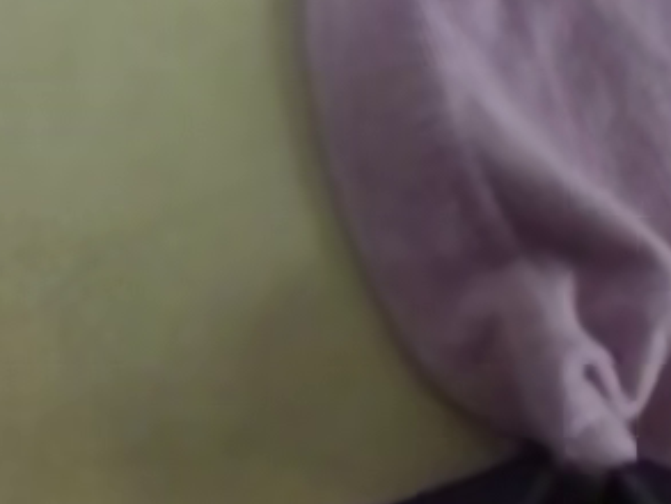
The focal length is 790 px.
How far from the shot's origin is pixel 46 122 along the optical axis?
138mm

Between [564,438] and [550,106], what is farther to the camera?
[550,106]

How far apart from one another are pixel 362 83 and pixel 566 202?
0.042 metres

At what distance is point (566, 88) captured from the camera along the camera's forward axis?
0.430 ft

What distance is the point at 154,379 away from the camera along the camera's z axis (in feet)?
0.401

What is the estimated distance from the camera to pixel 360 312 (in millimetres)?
122

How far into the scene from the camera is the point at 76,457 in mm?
119

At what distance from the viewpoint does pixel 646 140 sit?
0.126m

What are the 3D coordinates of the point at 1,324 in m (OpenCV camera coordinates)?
(-0.059, 0.012, 0.127)

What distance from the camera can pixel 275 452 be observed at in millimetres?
117

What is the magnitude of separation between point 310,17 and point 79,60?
0.045 metres

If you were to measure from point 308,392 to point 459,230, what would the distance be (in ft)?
0.110

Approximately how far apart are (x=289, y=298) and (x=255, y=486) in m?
0.029

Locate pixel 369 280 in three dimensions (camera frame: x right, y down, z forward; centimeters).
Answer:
(0.5, 0.4, 12.3)

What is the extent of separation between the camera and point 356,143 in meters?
0.130

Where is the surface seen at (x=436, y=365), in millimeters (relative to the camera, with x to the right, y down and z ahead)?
(15, 17, 115)

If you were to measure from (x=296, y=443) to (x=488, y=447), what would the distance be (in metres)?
0.029

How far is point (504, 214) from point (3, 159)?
91 millimetres

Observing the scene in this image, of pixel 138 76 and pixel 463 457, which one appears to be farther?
pixel 138 76

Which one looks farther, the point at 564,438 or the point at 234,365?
the point at 234,365

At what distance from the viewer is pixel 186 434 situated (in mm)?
119
